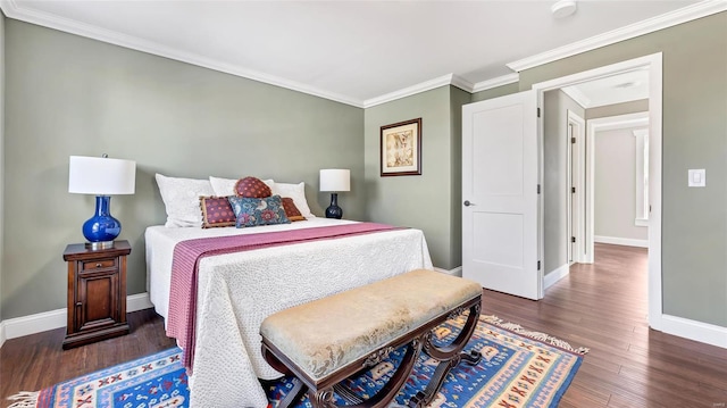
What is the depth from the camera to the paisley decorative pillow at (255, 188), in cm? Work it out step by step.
Edge pixels: (233, 188), (271, 190)
Real size across the line of sight ≈ 36.1 cm
Size in pixels = √((271 - 233)² + (190 - 188)²) = 38 px
Focal length ≈ 300 px
Distance = focal length × real size / size in pixels = 300 × 36.1 / 38 = 285.0 cm
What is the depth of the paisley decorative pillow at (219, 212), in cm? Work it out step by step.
Edge pixels: (201, 213), (234, 213)
Real size across the line of sight ≈ 27.8 cm
Size in pixels = 234 - 201 = 33 px
Distance = focal length × real size / size in pixels = 300 × 27.8 / 33 = 252.7 cm
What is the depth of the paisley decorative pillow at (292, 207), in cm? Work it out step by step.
Edge pixels: (282, 197), (298, 221)
Real size across the line of sight ≈ 29.2 cm
Size in pixels = √((298 - 282)² + (221 - 197)²) = 29 px
Distance = focal length × real size / size in pixels = 300 × 29.2 / 29 = 302.1 cm
